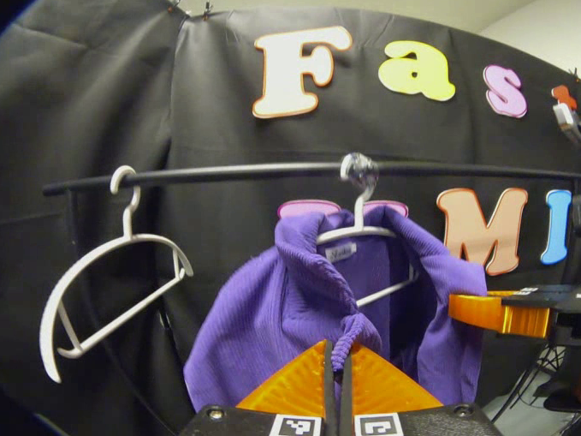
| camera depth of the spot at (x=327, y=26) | 608 millimetres |
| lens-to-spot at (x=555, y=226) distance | 533 millimetres |
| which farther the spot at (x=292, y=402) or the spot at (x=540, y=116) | the spot at (x=540, y=116) |
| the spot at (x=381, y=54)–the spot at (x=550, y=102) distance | 645 millimetres |
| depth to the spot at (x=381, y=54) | 592 millimetres |
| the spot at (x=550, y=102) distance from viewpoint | 531 millimetres |
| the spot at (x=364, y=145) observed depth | 599 millimetres |
